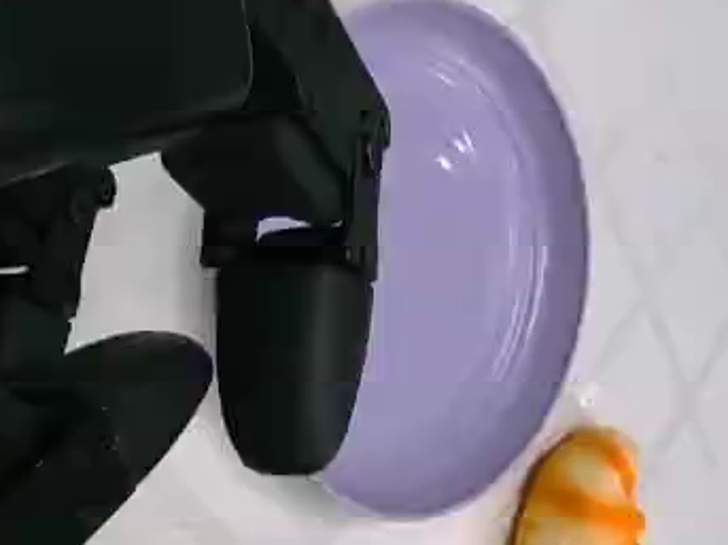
What's the camera depth reading for the surface at 419,539? Give it in inches.
14.2 inches
How far into the scene is the surface at 484,172, counting from the camera? Give it in inches.
14.7 inches
does the surface at 659,41 exceed 14 inches in distance from the camera
Yes
